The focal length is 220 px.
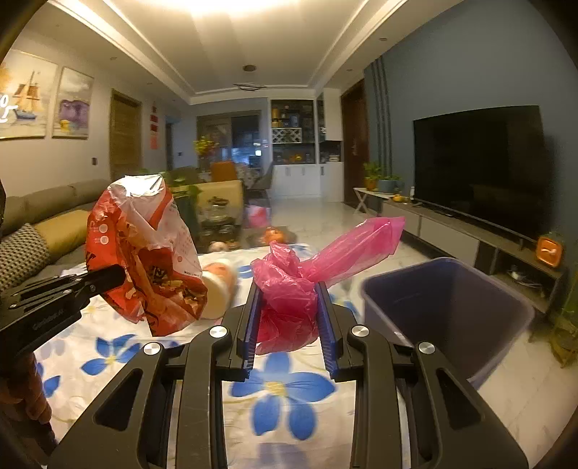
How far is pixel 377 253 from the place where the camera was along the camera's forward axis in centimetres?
11.9

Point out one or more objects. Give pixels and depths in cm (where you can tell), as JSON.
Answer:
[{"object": "grey sofa", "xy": [53, 200]}, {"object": "TV", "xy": [481, 162]}, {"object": "purple bin", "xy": [448, 310], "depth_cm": 32.7}, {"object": "crumpled pink plastic bag", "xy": [289, 285], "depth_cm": 11.0}]

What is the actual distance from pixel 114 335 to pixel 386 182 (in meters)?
2.65

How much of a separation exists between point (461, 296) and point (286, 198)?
15.496ft

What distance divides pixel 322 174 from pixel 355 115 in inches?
61.70

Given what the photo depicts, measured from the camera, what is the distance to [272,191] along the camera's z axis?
191.77 inches

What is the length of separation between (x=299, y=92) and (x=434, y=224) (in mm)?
4272

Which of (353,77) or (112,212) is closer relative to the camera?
(112,212)

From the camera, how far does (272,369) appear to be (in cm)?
19.4

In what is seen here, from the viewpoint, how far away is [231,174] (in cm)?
301.5

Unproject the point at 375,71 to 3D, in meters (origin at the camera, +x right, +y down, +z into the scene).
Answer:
(1.253, -2.377, 2.378)

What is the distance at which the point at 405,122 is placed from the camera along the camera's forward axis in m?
2.08

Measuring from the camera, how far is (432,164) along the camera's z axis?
5.333ft

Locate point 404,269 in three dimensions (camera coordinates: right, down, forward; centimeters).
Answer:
(19.1, 5.4, 33.1)

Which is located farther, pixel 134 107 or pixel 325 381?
pixel 134 107

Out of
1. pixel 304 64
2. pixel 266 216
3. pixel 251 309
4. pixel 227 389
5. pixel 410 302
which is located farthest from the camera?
pixel 304 64

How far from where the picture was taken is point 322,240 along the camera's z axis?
2.29 m

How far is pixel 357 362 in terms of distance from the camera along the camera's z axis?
6.5 cm
